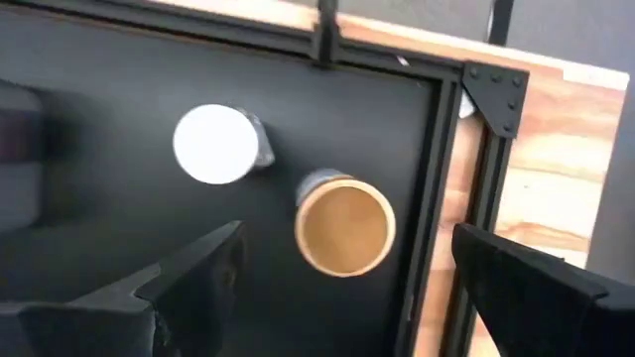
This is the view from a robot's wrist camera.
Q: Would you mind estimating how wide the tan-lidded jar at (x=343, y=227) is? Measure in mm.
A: 60 mm
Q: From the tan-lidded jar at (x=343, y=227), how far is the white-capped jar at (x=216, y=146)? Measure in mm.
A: 89 mm
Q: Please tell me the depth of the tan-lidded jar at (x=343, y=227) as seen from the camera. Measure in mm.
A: 193 mm
